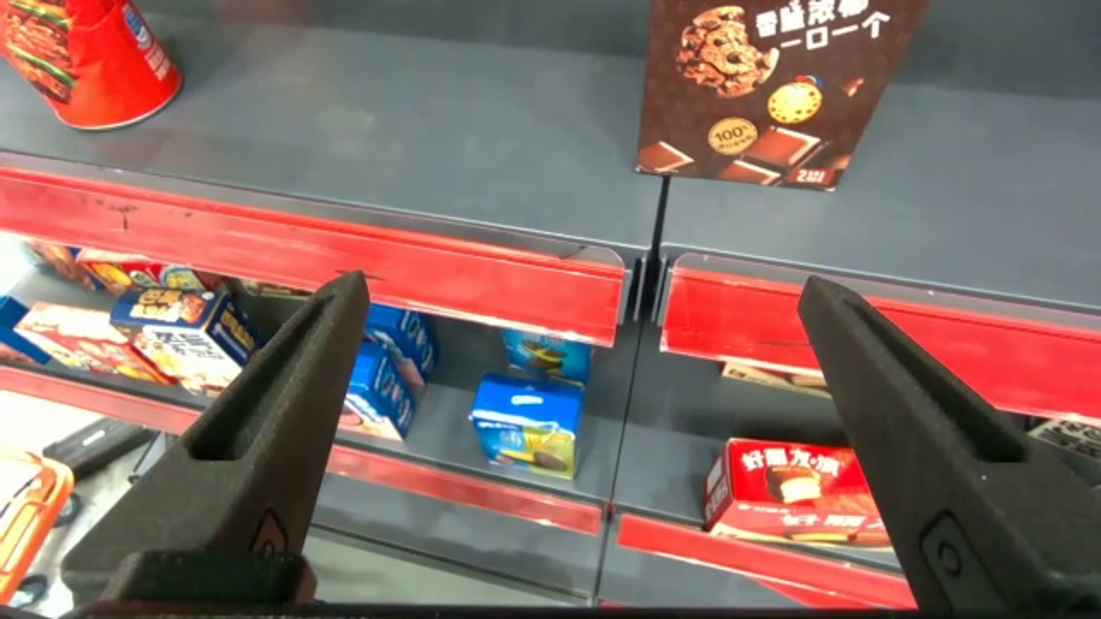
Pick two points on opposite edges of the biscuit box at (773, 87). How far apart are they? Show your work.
Actual size ≈ 9.1 cm
Endpoints: (643, 78), (882, 96)
Apparent size = √((882 - 643)² + (96 - 78)²) = 240 px
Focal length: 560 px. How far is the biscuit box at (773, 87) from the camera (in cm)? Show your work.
Depth = focal length · actual size / apparent size = 560 · 9.1 / 240 = 21.2 cm
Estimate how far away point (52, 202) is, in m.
0.30
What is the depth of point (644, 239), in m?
0.25
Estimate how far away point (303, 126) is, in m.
0.31
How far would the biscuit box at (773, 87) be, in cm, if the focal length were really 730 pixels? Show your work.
Depth = focal length · actual size / apparent size = 730 · 9.1 / 240 = 27.7 cm
